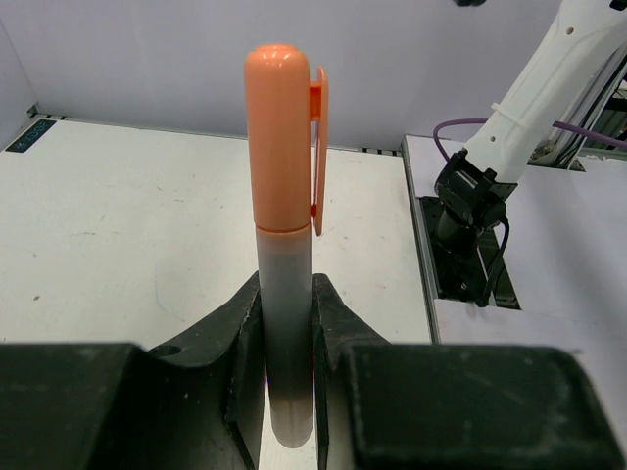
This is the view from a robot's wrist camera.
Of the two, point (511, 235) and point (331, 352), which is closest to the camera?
point (331, 352)
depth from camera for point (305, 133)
8.7 cm
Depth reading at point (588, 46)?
34.5 cm
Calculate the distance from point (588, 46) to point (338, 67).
40.7 cm
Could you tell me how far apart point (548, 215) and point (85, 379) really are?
75.4 cm
